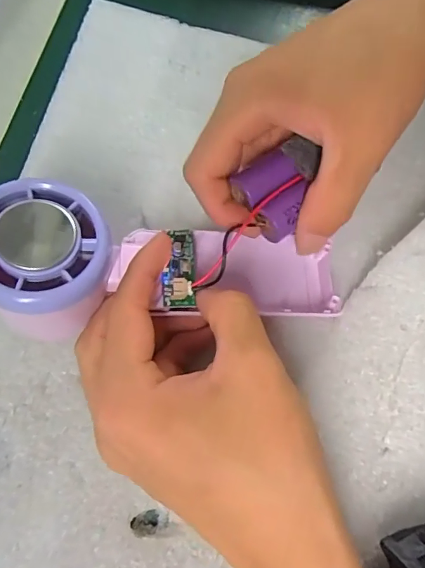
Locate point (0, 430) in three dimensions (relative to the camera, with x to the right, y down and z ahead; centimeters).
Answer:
(-10.0, 6.9, 20.9)

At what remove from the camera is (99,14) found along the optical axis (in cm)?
26.4

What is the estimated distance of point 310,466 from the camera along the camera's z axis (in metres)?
0.151

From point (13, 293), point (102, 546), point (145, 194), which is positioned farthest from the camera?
point (145, 194)

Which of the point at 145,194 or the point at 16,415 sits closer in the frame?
the point at 16,415

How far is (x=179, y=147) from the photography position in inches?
9.82

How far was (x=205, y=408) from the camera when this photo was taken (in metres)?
0.152

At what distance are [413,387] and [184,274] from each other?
0.121 metres

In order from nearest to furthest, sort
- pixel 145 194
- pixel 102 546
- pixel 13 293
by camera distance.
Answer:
pixel 13 293 < pixel 102 546 < pixel 145 194

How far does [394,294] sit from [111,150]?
16.8 centimetres

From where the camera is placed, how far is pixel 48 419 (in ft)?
0.693

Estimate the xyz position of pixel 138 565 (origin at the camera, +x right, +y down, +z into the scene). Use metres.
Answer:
(-0.033, 0.125, 0.198)

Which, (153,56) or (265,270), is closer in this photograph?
(265,270)

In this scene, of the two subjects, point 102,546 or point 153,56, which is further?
point 153,56

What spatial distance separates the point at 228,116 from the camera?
17.8 centimetres

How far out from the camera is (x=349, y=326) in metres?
0.224

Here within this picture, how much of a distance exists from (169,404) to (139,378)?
1.4 cm

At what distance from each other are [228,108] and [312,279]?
9.4 cm

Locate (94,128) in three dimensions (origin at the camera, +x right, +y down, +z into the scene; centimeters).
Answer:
(-6.6, -8.6, 24.8)

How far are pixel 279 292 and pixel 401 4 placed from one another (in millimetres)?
131

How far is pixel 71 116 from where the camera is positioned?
0.250 meters

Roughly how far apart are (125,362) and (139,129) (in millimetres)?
147

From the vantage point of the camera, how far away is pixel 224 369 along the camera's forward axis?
6.28 inches
